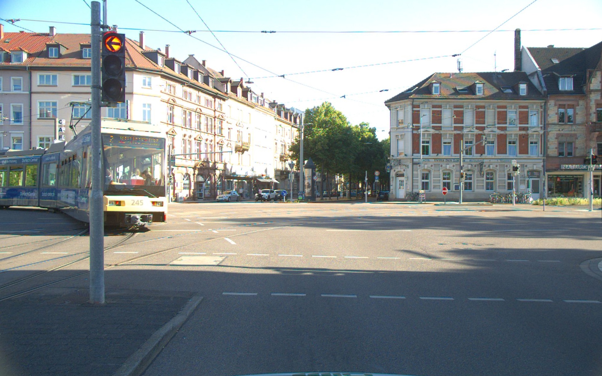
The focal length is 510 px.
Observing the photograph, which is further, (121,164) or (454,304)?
(121,164)

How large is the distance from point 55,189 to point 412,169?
40710 mm

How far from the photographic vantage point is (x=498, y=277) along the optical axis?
865cm

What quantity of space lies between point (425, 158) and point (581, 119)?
1853cm

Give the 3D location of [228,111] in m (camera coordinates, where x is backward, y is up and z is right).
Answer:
(-78.06, 10.78, -11.92)

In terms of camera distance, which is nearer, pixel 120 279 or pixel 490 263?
pixel 120 279

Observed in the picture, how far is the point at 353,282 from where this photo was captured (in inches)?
313

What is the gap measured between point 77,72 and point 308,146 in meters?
29.4

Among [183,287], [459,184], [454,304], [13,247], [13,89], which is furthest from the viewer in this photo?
[13,89]

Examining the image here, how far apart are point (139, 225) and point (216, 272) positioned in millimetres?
6499

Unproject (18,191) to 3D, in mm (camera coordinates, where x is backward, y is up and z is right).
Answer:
(-32659, -434, -18559)

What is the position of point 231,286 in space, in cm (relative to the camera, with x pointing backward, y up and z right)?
(-736, -141, -109)

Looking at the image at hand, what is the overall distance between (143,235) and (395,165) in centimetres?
4756

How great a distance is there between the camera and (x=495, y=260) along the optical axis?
10.7 metres

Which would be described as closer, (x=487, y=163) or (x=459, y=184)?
(x=459, y=184)

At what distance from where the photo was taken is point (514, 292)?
24.5 ft

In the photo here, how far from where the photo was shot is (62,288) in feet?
23.1

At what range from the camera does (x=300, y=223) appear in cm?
1935

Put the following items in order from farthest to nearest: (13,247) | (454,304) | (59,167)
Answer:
(59,167) → (13,247) → (454,304)

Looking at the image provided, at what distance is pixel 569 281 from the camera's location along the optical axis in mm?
8435

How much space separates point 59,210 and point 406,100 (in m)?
41.0

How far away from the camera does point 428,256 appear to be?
11188 millimetres

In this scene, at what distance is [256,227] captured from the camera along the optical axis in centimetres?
1724
